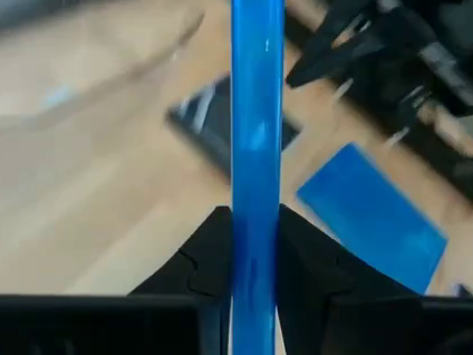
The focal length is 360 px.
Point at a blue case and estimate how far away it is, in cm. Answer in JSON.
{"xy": [384, 231], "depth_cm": 43.5}
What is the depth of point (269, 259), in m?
0.087
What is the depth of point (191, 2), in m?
0.562
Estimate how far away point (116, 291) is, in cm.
28.5
